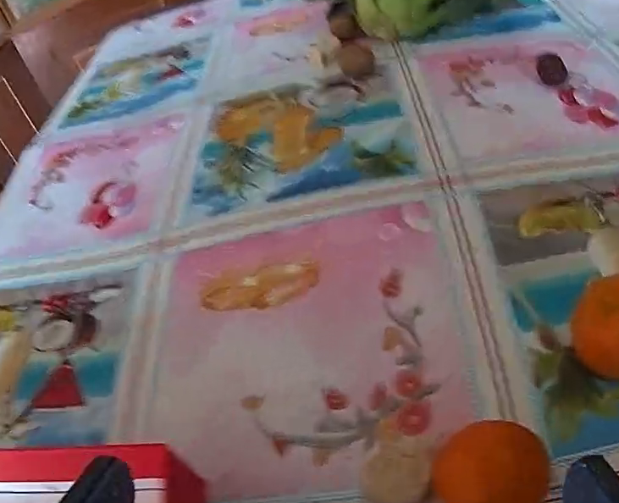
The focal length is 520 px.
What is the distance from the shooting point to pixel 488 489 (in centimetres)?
11.3

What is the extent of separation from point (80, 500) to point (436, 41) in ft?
1.12

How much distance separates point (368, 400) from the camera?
0.553ft

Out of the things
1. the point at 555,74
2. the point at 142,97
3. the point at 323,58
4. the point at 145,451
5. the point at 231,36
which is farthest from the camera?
the point at 231,36

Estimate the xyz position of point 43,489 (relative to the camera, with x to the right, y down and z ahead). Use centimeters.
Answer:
(-10.0, 8.4, 15.9)

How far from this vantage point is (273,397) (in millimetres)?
179

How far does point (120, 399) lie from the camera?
195 millimetres

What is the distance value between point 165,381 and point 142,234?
9.5cm

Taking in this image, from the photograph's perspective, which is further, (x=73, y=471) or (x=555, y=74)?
(x=555, y=74)

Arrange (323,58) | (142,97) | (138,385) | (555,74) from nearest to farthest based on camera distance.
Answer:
(138,385), (555,74), (323,58), (142,97)

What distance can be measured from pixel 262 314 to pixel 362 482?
0.08m

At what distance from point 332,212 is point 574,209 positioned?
0.352 ft

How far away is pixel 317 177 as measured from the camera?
0.26 metres

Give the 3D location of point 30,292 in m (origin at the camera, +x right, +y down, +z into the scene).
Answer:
(-0.150, 0.018, 0.252)

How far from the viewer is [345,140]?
273 mm

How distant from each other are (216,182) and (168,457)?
0.17 meters

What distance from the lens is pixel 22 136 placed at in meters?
1.21

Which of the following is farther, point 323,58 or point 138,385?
point 323,58

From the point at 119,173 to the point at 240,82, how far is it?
10.8 cm

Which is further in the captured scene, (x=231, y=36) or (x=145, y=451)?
(x=231, y=36)

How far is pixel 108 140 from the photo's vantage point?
0.34 meters

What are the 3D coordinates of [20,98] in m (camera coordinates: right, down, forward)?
(-0.743, -0.412, 1.159)

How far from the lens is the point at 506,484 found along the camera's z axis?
113 millimetres
